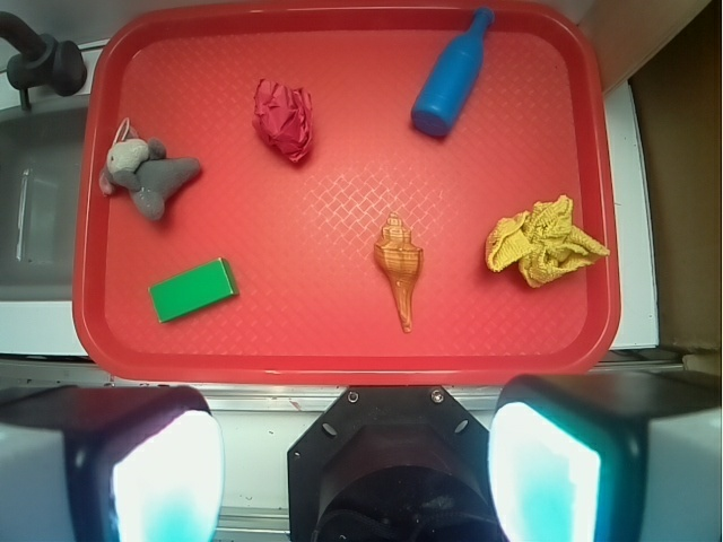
(1) Find the distance between the tray @ column 338, row 350 and the spot at pixel column 349, row 356. Roughly is fine. Answer in a sentence.
Solution: From the tray @ column 338, row 350 to the spot at pixel column 349, row 356 it is 1 cm.
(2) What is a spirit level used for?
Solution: It shows whether a surface is perfectly horizontal or vertical.
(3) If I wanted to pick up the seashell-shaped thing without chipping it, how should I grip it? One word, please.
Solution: Gently
(4) Depth estimate for the spot at pixel column 376, row 340, please. Roughly is fine. Answer in a sentence.
Solution: The spot at pixel column 376, row 340 sits 27 cm from the camera.
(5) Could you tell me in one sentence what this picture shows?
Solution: A red tray seen from above holds a handful of small, colourful objects spread apart, with parts of a gripper visible along the bottom edge.
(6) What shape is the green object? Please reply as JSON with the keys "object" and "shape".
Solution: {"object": "green block", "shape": "rectangular"}
(7) How far away does the tray @ column 338, row 350 sit from the point where this was shot? Roughly is fine. Answer in a sentence.
Solution: As far as I can tell, the tray @ column 338, row 350 is 27 cm from the camera.
